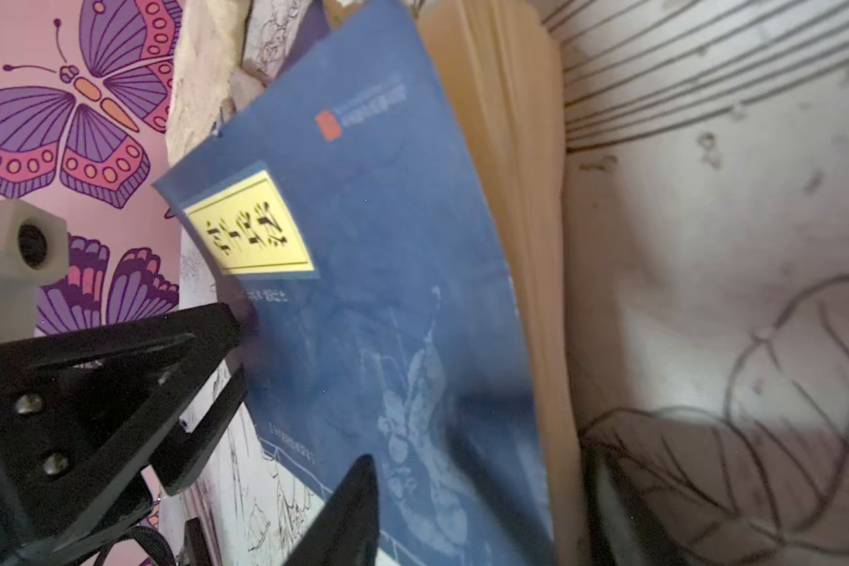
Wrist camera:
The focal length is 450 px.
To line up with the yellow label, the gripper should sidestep left.
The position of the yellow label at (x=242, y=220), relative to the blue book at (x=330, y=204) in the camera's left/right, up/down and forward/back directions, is 44 millimetres left, 3 millimetres down and 43 millimetres forward.
